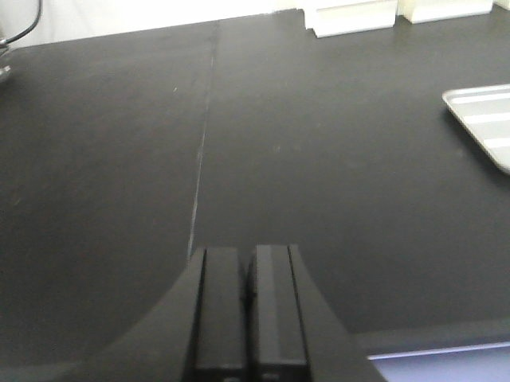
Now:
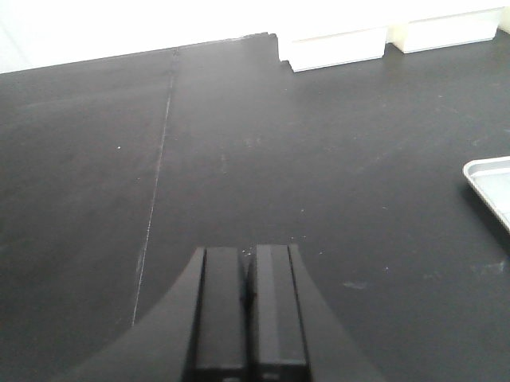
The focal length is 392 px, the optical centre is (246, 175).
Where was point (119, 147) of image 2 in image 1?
[174, 88]
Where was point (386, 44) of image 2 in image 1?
[397, 16]
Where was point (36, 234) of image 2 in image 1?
[120, 139]
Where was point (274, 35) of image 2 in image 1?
[301, 10]
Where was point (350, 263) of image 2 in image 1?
[350, 151]
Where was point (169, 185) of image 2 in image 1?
[217, 111]
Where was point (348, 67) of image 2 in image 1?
[364, 33]
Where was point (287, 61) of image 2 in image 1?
[311, 29]
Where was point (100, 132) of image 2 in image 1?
[159, 79]
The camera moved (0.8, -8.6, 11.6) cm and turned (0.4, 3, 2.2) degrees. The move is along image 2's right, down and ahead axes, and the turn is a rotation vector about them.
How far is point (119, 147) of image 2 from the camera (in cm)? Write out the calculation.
Match in image 1: (174, 88)
Lens distortion: small
Without the rotation = (174, 88) rotated by (-0.4, -3, -2.2) degrees = (149, 93)
Shift in y = 93 - 147 = -54 px
Pixels from centre = 93 - 175 = -82 px
Depth = (focal length * move down - pixels from centre * move ahead) / shift = (392 * (-8.6) - (-82) * 11.6) / (-54) = (-3371.2 - (-951.2)) / (-54) = -2420 / (-54) = 44.8 cm
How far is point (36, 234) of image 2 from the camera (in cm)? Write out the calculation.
Match in image 1: (120, 139)
Lens distortion: small
Without the rotation = (120, 139) rotated by (-0.4, -3, -2.2) degrees = (96, 146)
Shift in y = 146 - 234 = -88 px
Pixels from centre = 146 - 175 = -29 px
Depth = (focal length * move down - pixels from centre * move ahead) / shift = (392 * (-8.6) - (-29) * 11.6) / (-88) = (-3371.2 - (-336.4)) / (-88) = -3034.8 / (-88) = 34.5 cm
